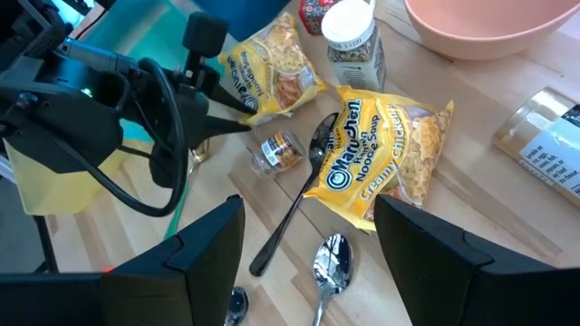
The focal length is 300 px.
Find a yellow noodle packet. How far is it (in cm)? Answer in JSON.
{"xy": [390, 131], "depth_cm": 25.9}
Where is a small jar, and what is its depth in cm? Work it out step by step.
Pixel: (283, 152)
Opposite edges: (253, 170), (297, 140)
Span in pixels = sqrt((297 - 253)**2 + (170 - 140)**2) = 53 px
Actual span ~ 6.1 cm
Distance from the camera = focal length * actual span / span in pixels = 300 * 6.1 / 53 = 34.5 cm
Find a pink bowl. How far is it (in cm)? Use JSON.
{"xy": [474, 30], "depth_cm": 30.6}
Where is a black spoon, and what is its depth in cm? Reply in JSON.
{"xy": [321, 137], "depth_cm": 32.2}
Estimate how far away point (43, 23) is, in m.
0.205
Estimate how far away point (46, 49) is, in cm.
21.0
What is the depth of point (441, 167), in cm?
28.9
